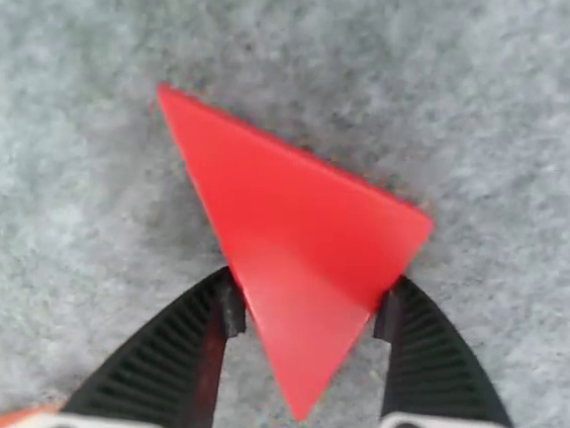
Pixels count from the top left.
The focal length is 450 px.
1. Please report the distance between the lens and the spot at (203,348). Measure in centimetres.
9.7
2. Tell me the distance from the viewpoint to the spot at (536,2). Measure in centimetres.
9.1
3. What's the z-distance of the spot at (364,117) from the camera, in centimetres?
10.3
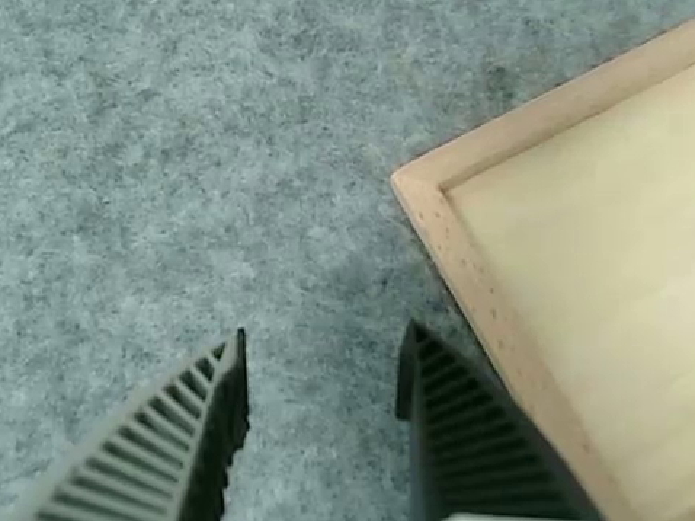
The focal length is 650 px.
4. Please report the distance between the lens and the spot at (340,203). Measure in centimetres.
18.8
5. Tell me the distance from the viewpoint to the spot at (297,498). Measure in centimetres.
16.8
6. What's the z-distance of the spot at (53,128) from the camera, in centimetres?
20.0
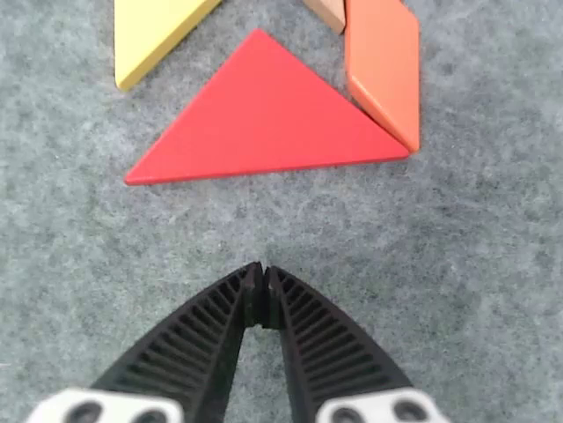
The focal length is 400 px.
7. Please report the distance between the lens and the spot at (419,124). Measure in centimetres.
14.4
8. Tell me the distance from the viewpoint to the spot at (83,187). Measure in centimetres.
13.0
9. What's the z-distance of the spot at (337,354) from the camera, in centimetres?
8.9
